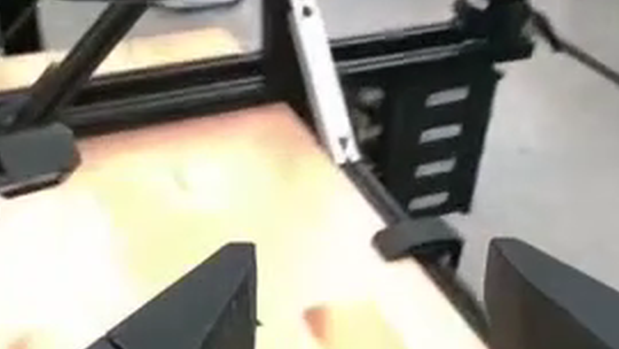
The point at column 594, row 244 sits 181.4 cm from the camera.
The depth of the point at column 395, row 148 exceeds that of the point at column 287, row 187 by 18.2 cm.
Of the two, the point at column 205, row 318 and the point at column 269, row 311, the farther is the point at column 269, row 311.
